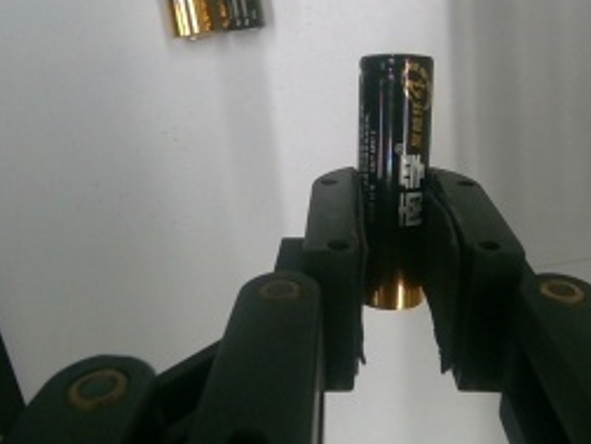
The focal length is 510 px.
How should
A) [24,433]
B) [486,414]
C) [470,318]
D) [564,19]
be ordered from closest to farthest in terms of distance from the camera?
[24,433]
[470,318]
[564,19]
[486,414]

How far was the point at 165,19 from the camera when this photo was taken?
0.570 ft

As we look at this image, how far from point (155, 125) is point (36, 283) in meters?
0.079

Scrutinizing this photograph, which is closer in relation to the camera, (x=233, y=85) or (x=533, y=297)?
(x=533, y=297)

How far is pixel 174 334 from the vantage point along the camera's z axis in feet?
0.698

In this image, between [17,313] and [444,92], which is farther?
[17,313]

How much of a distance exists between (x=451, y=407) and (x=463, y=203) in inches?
6.27

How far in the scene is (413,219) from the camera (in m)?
0.096

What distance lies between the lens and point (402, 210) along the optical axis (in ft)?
0.313

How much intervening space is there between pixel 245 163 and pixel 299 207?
2.6cm

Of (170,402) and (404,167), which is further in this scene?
(404,167)

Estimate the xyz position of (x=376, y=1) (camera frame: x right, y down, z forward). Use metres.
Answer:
(0.028, -0.075, 0.168)

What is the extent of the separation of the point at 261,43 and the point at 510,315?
0.436 feet

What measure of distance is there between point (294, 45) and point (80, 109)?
7.8 centimetres

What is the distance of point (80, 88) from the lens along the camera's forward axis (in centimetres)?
18.3

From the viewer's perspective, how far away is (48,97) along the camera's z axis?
18.4 cm

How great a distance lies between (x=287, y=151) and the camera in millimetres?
186

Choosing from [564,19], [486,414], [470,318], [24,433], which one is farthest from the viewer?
[486,414]

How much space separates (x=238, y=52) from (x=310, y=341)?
0.136 metres

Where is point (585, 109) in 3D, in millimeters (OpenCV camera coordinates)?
(107, -41, 176)

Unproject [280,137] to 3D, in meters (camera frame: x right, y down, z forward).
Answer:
(-0.005, -0.031, 0.185)

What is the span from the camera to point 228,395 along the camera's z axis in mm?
56

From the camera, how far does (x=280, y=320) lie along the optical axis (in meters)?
0.067
